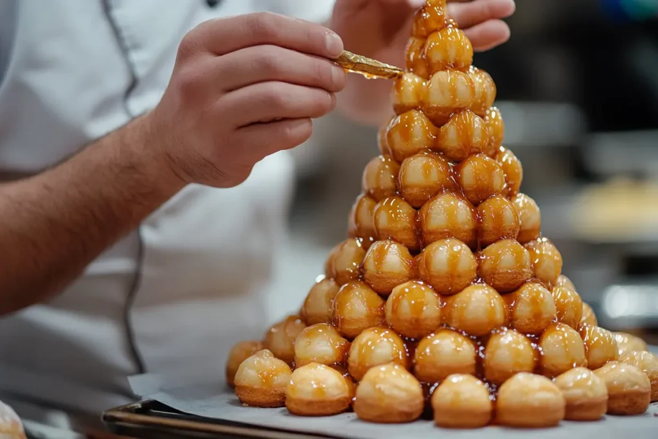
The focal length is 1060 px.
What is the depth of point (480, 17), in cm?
88.2
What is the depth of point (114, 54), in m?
0.957
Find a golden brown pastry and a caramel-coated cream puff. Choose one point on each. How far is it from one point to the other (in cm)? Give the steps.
Golden brown pastry: pixel (318, 391), depth ≈ 65.9 cm
Caramel-coated cream puff: pixel (529, 402), depth ≈ 62.3 cm
Difference across the image ≈ 12.5 cm
Depth difference = 65.9 - 62.3 = 3.6 cm
Straight-line distance = √(difference across the image² + depth difference²) = √(12.5² + 3.6²) = 13.0 cm
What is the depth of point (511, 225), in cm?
70.2
